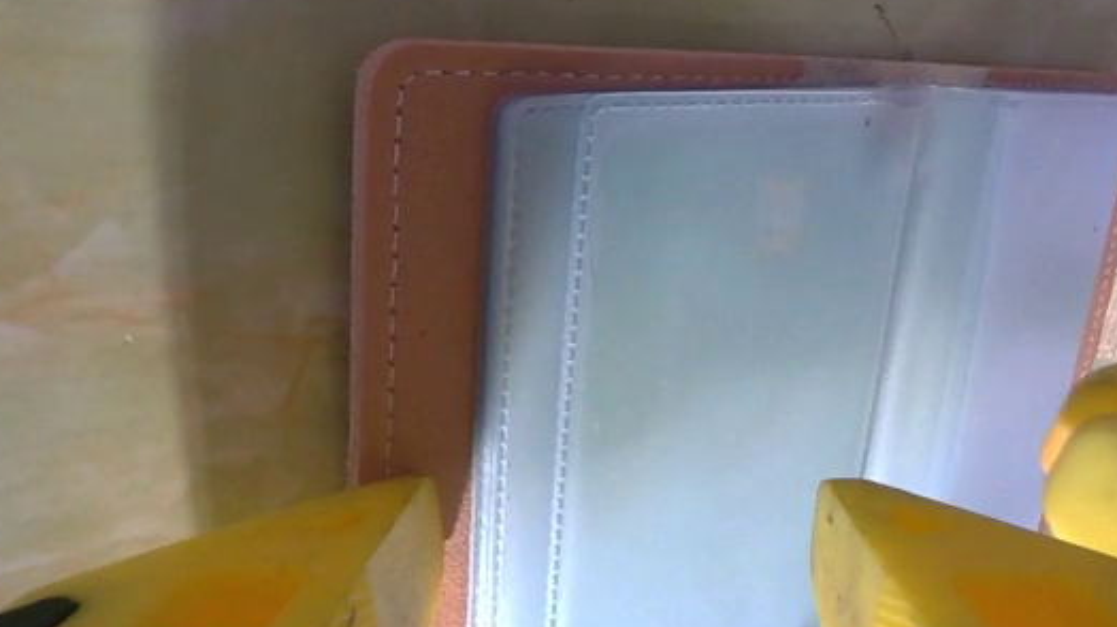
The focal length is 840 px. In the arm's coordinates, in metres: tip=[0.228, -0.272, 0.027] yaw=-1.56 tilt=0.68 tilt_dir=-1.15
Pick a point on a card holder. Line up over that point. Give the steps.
Card holder: at (745, 399)
Going straight down, the gripper lands at: (608, 455)
Gap right in the image ≈ 0.021 m
Gap up in the image ≈ 0.002 m
Image right, in the arm's axes = (cos(yaw), sin(yaw)) = (cos(-1.56), sin(-1.56)) = (0.011, -1.000)
Image up, in the arm's axes = (-sin(yaw), cos(yaw)) = (1.000, 0.011)
Move = gap right * image right + gap up * image up = 0.021 * (0.011, -1.000) + 0.002 * (1.000, 0.011) = (0.002, -0.021) m
Target = tip + move = (0.228, -0.272) + (0.002, -0.021) = (0.230, -0.293) m
Distance to move = sqrt(0.002^2 + (-0.021)^2) = 0.021 m
Lined up before the move (within 0.02 m)? 0.021 >= 0.02, so no
